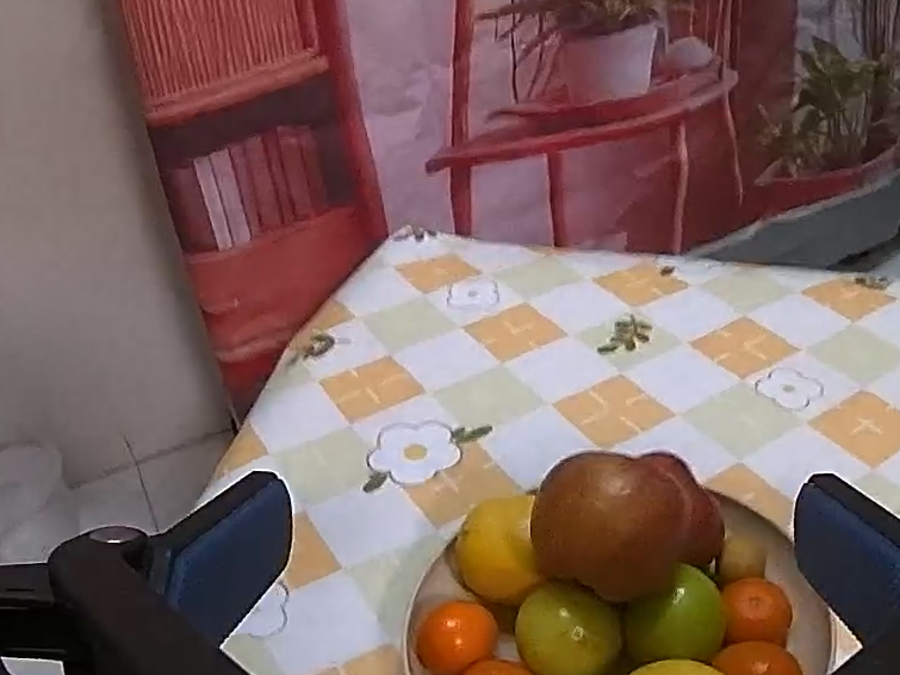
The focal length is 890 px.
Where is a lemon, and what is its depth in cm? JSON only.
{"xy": [494, 553], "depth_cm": 38.4}
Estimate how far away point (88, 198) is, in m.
1.044
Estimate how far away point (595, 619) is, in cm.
35.2
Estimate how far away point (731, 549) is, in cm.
40.2
